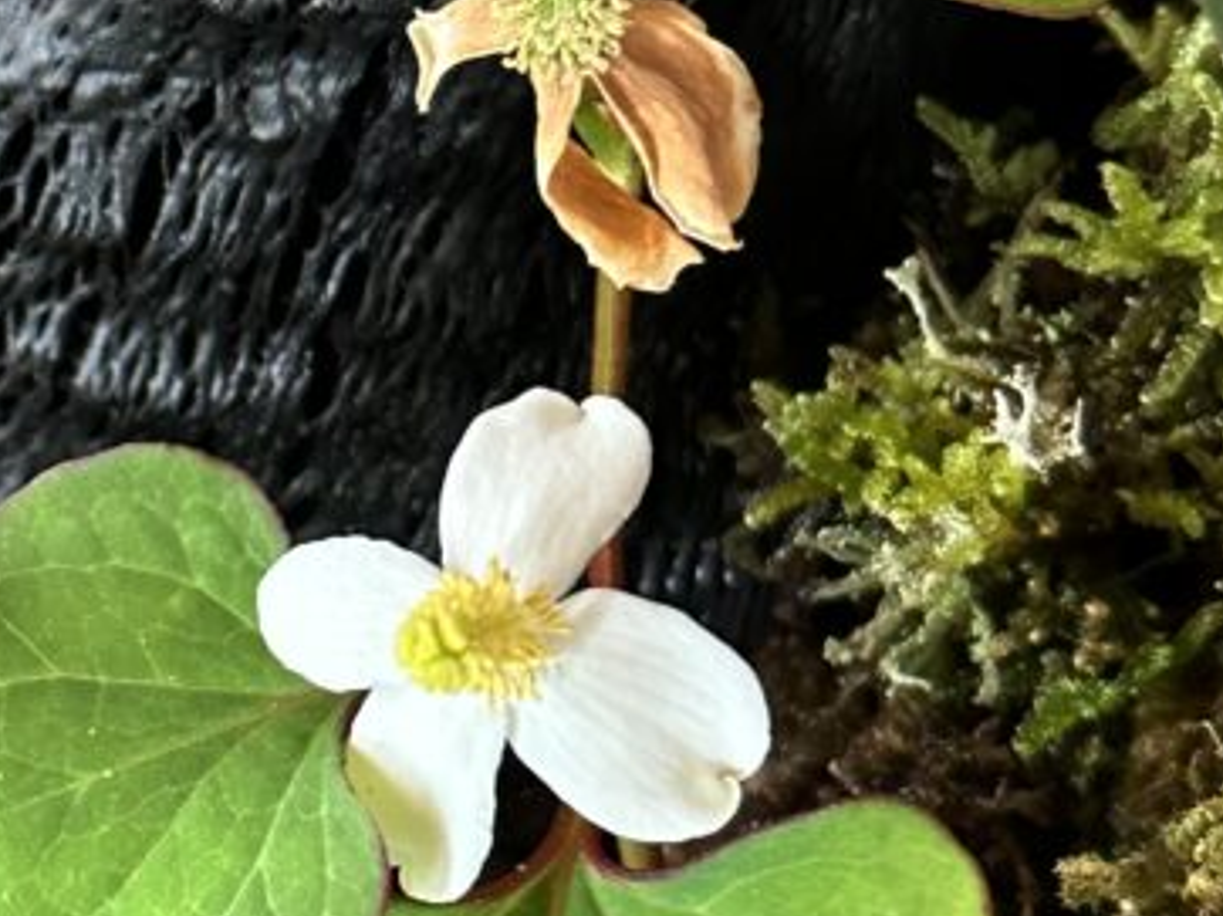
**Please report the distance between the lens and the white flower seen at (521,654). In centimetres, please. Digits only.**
20.0

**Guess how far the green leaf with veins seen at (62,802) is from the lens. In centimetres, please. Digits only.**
20.2

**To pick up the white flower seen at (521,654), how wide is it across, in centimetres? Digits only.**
2.4

